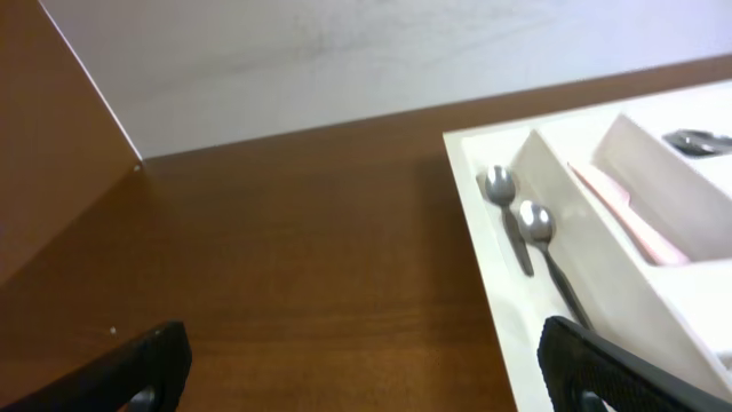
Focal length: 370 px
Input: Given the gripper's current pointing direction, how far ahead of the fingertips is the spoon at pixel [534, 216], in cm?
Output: ~22.2 centimeters
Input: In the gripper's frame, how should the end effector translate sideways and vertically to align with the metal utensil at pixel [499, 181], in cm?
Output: right: 13.1 centimeters, down: 6.8 centimeters
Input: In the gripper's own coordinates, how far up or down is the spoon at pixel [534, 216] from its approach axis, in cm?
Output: down: 8.1 centimeters
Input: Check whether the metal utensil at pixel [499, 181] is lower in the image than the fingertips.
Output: no
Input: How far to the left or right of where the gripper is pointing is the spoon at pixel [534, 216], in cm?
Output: right: 14.9 centimeters
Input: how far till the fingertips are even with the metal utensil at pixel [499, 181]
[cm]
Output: ~27.3 centimeters
